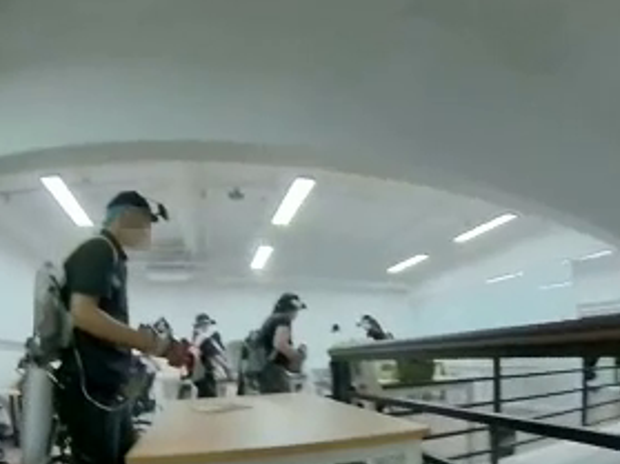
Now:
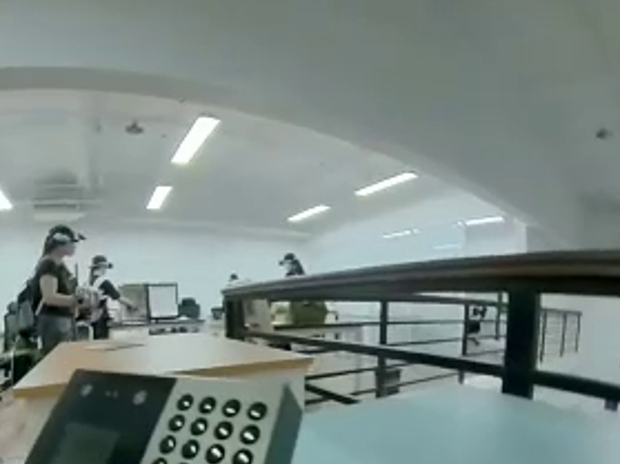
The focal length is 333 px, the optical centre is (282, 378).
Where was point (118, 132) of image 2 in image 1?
[221, 197]
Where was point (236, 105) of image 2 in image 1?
[323, 164]
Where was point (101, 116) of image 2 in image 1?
[204, 184]
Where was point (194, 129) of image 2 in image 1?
[292, 191]
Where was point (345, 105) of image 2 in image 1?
[438, 154]
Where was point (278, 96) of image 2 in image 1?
[372, 153]
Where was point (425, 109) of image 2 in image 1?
[518, 148]
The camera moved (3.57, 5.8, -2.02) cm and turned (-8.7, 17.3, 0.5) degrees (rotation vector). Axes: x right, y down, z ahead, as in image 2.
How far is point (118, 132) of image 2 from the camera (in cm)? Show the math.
Same point in image 1: (221, 197)
Lens distortion: too large to triangulate
Estimated depth ≈ 359.5 cm
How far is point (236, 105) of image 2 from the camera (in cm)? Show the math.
Same point in image 1: (323, 164)
Lens distortion: too large to triangulate
Estimated depth ≈ 170.4 cm
